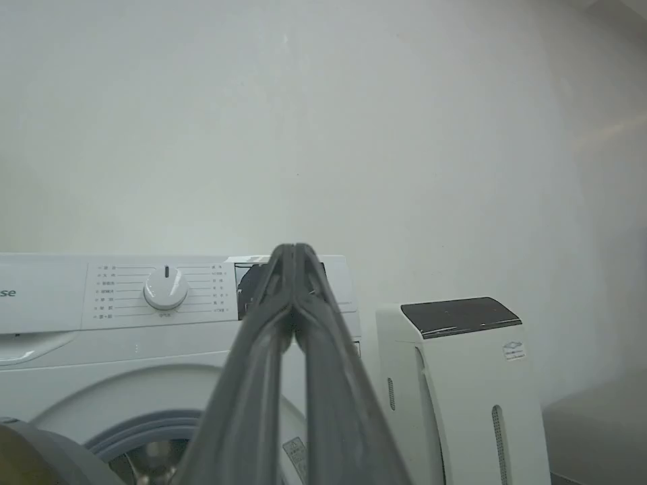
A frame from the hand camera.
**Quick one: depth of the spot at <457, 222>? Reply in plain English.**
The camera sees the spot at <457, 222> at a depth of 127.0 cm.

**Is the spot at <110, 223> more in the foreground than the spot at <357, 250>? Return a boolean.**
true

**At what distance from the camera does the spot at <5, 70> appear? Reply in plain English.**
Looking through the camera, the spot at <5, 70> is about 74.6 cm away.

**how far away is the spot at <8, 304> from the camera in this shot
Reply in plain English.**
The distance from the camera to the spot at <8, 304> is 35.2 cm.

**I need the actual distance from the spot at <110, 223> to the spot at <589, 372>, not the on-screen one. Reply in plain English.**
Straight-line distance, the spot at <110, 223> to the spot at <589, 372>: 187.9 cm.

